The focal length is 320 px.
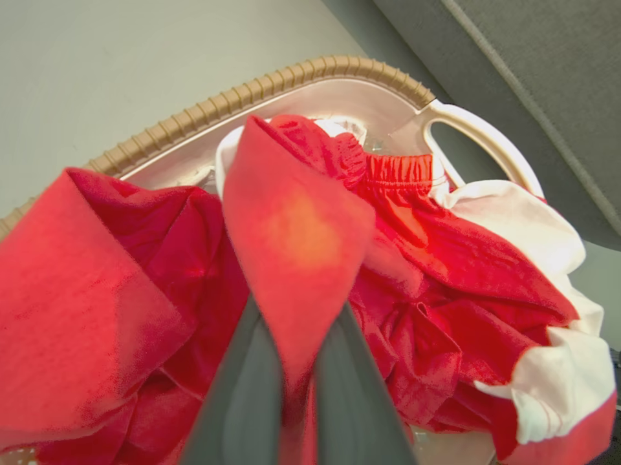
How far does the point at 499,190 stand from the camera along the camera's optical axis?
0.553ft

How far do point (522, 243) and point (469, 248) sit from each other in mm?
30

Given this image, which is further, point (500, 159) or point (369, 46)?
point (369, 46)

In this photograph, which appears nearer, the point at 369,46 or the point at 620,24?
the point at 620,24

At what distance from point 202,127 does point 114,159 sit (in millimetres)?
41

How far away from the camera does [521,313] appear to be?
15.6 cm

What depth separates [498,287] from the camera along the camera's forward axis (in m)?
0.155

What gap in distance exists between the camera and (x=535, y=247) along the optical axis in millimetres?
165

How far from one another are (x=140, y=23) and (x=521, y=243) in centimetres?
34.4

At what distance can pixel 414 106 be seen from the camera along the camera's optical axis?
7.75 inches

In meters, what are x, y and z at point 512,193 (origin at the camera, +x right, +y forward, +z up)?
(0.104, 0.168, 0.020)

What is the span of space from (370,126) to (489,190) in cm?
8.9

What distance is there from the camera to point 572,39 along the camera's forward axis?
0.776 feet

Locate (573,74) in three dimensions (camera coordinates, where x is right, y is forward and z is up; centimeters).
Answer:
(20.7, 24.9, 12.4)

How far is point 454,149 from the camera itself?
20.6 cm

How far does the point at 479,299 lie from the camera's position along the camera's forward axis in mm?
159

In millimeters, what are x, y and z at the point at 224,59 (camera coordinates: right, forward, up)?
(-84, 304, 172)

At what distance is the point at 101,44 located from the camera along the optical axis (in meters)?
0.251

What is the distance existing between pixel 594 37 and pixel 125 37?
0.373 metres

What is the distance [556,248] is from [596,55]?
17.9cm

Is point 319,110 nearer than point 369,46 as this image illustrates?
Yes
